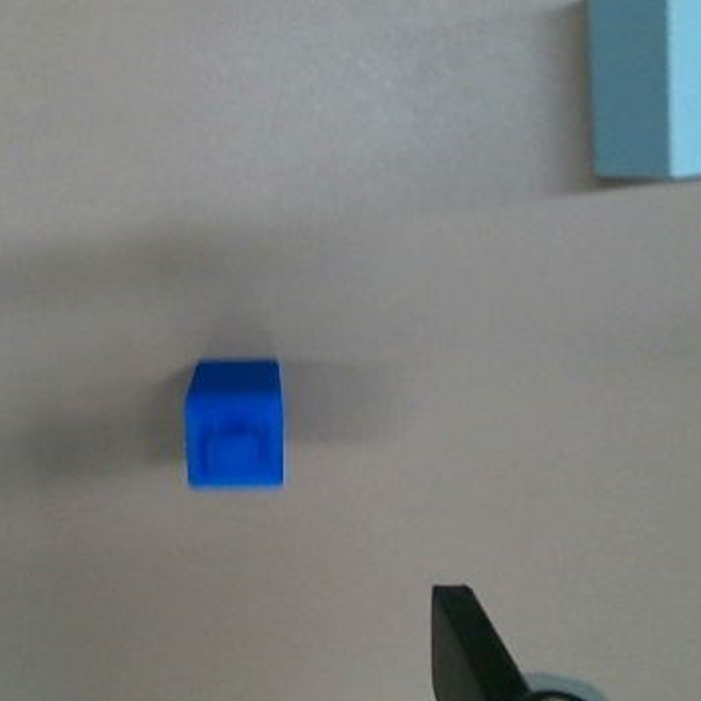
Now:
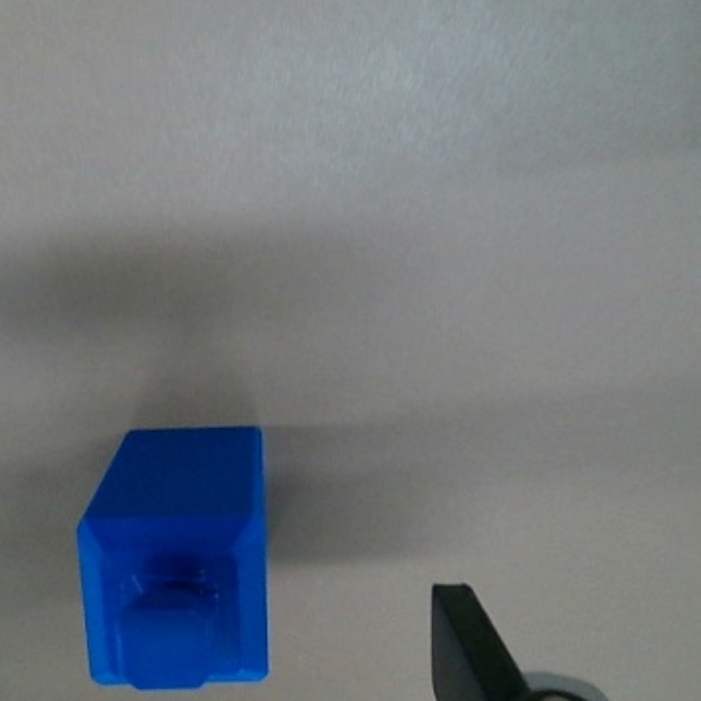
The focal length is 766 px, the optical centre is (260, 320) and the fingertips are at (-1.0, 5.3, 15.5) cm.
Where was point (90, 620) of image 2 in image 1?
[189, 449]
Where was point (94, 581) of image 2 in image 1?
[194, 427]
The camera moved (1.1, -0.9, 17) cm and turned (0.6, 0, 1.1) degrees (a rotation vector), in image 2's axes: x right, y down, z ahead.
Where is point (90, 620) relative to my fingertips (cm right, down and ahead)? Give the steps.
Same point in image 1: (189, 449)
Lens distortion: small
With the camera's turn undone = (189, 449) rotated by (-0.6, 0, -1.1) degrees = (191, 459)
Disparity in y = 459 - 620 = -161 px
Pixels from centre = 459 - 320 = 139 px
Depth = (focal length * move down - pixels from centre * move ahead) / disparity = (766 * (-0.9) - 139 * 17) / (-161) = (-689.4 - 2363) / (-161) = -3052.4 / (-161) = 19.0 cm
Right of the camera = (x - centre x) * depth / focal length = (90 - 260) * 19.0 / 766 = -4.2 cm
Down from the camera = (y - centre y) * depth / focal length = (620 - 320) * 19.0 / 766 = 7.4 cm
From the fingertips = (right, down, depth) - fingertips = (-4.2, 7.4, 19.0) - (-1.0, 5.3, 15.5) = (-3.2, 2.1, 3.5) cm
Would the fingertips close on that exact spot? no
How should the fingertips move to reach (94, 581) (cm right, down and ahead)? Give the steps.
Same point in image 1: (194, 427)
Lens distortion: small
With the camera's turn undone = (194, 427) rotated by (-0.6, 0, -1.1) degrees = (196, 436)
Disparity in y = 436 - 581 = -145 px
Pixels from centre = 436 - 320 = 116 px
Depth = (focal length * move down - pixels from centre * move ahead) / disparity = (766 * (-0.9) - 116 * 17) / (-145) = (-689.4 - 1972) / (-145) = -2661.4 / (-145) = 18.4 cm
Right of the camera = (x - centre x) * depth / focal length = (94 - 260) * 18.4 / 766 = -4.0 cm
Down from the camera = (y - centre y) * depth / focal length = (581 - 320) * 18.4 / 766 = 6.3 cm
From the fingertips = (right, down, depth) - fingertips = (-4.0, 6.3, 18.4) - (-1.0, 5.3, 15.5) = (-3.0, 1.0, 2.9) cm
Would the fingertips close on that exact spot? no
